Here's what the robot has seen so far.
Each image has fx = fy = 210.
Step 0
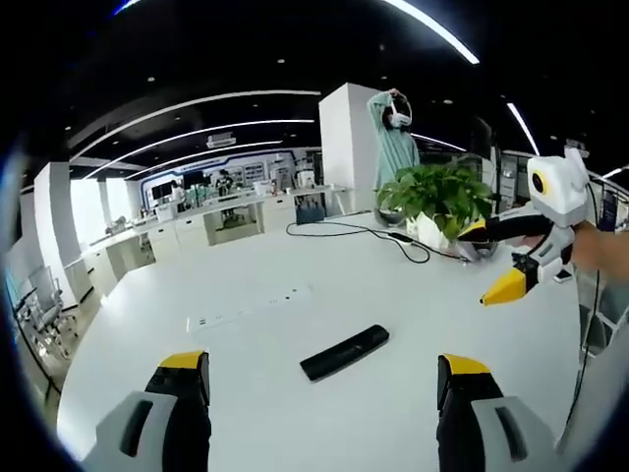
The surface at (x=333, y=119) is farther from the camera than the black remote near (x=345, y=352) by 2.73 m.
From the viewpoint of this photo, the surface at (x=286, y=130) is 4.66 m away.
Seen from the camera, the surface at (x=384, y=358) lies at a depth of 0.28 m.
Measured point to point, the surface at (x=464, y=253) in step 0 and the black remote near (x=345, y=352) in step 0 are 0.49 m apart.
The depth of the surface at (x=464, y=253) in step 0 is 0.54 m.
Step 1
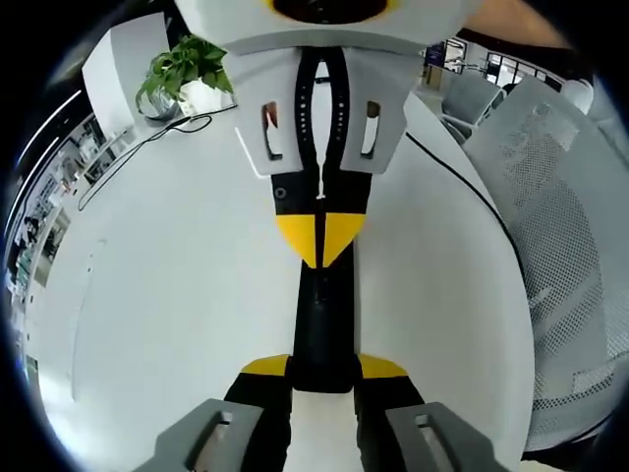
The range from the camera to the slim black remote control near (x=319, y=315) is 0.13 m.
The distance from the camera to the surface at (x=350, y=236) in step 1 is 0.12 m.
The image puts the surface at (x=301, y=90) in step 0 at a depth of 2.95 m.
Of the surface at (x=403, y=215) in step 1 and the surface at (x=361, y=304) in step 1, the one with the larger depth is the surface at (x=403, y=215) in step 1.
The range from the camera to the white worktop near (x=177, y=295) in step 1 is 0.15 m.
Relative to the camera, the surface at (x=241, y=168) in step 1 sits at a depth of 0.24 m.
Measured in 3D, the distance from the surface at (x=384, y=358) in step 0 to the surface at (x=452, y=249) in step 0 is 0.47 m.
